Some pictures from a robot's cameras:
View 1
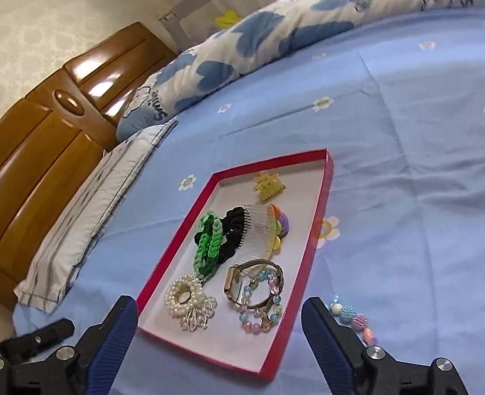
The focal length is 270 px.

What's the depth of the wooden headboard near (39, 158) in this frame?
855 millimetres
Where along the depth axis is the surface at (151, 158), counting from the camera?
809 millimetres
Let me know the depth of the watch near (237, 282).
275 millimetres
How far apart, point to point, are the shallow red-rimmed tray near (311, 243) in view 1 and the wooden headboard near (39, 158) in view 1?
1105 millimetres
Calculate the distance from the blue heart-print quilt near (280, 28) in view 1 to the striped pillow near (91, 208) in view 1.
822 millimetres
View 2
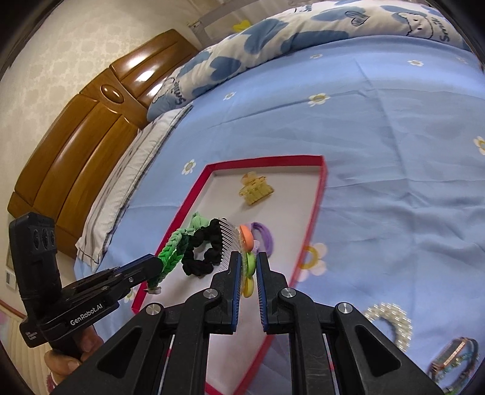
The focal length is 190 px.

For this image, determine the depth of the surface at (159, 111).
783 millimetres
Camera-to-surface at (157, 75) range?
930 millimetres
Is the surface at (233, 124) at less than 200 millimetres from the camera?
No
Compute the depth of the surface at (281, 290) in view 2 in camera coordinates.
82 millimetres
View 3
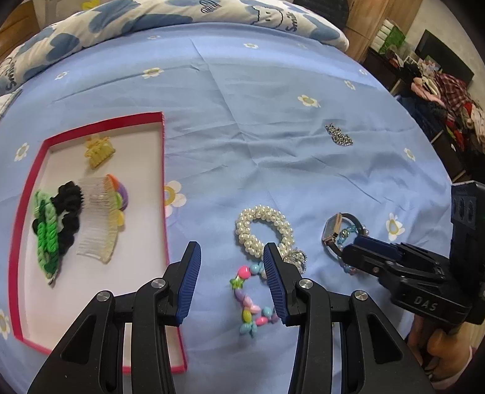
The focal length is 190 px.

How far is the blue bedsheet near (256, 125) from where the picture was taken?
273 millimetres
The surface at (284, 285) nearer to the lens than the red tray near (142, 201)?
Yes
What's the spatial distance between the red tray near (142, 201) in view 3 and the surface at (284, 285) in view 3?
166 millimetres
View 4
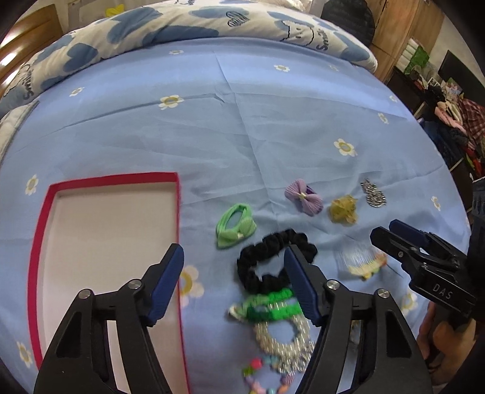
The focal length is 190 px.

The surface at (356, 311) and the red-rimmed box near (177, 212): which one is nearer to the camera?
The surface at (356, 311)
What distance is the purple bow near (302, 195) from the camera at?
215 millimetres
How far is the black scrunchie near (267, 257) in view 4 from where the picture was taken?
174 millimetres
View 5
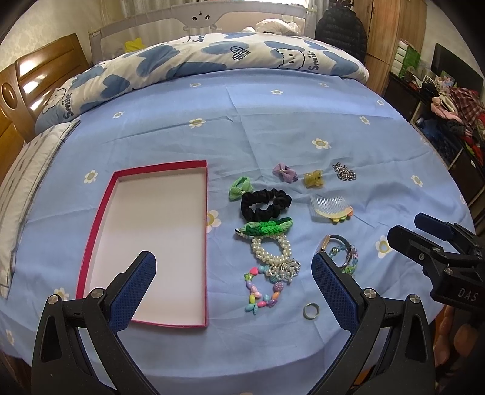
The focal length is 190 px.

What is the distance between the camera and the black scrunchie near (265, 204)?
317 millimetres
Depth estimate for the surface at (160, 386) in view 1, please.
221 millimetres
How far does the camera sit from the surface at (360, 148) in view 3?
307 millimetres
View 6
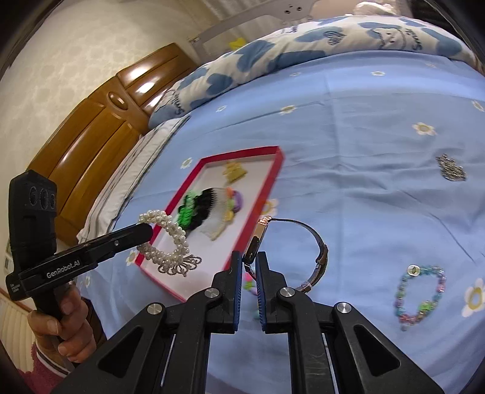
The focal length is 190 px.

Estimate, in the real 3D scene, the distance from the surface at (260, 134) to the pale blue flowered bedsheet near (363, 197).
283 millimetres
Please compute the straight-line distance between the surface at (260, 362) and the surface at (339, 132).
367 millimetres
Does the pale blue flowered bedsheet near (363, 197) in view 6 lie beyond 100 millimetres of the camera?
Yes
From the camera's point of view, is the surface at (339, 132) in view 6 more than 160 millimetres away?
Yes
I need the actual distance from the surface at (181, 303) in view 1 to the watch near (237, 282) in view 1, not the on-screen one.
82 millimetres
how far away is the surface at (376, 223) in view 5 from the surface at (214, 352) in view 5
347 millimetres
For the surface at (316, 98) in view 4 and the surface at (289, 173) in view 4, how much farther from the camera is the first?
115 millimetres
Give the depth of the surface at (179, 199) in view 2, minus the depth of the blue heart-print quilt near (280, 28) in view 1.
-394 millimetres
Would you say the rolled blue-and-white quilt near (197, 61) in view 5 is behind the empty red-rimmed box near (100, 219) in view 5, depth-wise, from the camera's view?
Yes
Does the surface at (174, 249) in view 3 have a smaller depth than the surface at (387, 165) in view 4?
Yes
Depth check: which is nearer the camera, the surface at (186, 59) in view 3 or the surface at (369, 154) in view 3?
The surface at (369, 154) in view 3
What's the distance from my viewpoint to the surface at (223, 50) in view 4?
448 millimetres
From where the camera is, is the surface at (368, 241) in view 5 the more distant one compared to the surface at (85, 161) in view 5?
No
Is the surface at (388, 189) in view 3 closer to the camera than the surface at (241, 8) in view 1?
Yes
